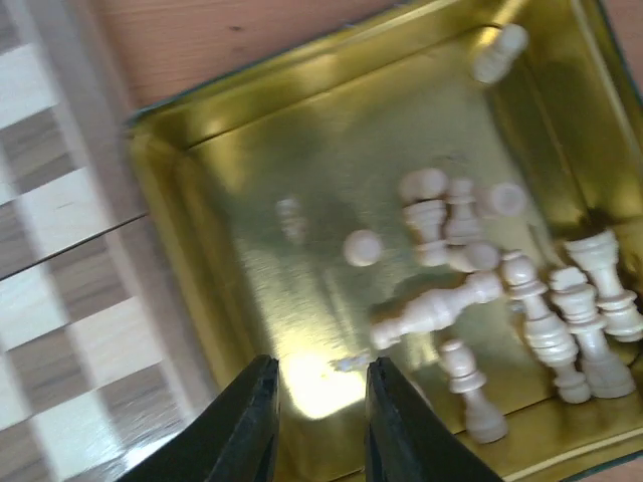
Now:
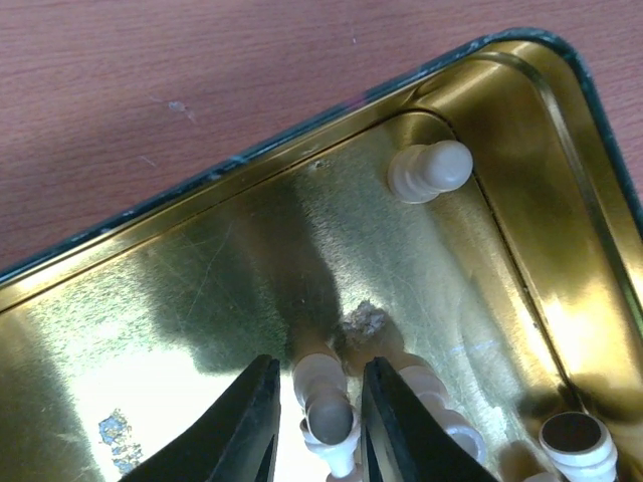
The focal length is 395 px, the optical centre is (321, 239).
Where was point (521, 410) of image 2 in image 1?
[555, 229]
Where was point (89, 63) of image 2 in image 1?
out of view
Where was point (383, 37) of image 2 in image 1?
out of view
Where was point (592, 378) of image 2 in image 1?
[603, 192]
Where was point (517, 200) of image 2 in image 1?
[556, 72]
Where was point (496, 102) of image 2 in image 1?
[544, 1]
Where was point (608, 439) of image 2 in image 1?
[611, 232]
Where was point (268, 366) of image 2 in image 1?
on the gripper
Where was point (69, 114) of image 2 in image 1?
[288, 21]
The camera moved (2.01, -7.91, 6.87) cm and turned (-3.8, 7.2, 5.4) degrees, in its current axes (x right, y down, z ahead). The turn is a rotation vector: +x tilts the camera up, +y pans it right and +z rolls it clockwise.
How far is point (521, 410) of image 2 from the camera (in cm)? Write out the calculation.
In image 1: (555, 229)
Lens distortion: small
With the camera's turn undone = (555, 229) rotated by (3.8, -7.2, -5.4) degrees = (490, 186)
Disparity in y = 186 - 410 = -224 px
Pixels from centre = 186 - 239 = -53 px
Depth = (focal length · move down - pixels from centre · move ahead) / disparity = (395 · (-7.91) - (-53) · 6.87) / (-224) = (-3124.45 - (-364.11)) / (-224) = -2760.34 / (-224) = 12.3 cm
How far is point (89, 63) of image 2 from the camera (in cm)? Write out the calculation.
In image 1: out of view, so can't triangulate
Depth by eye ≈ 10.7 cm
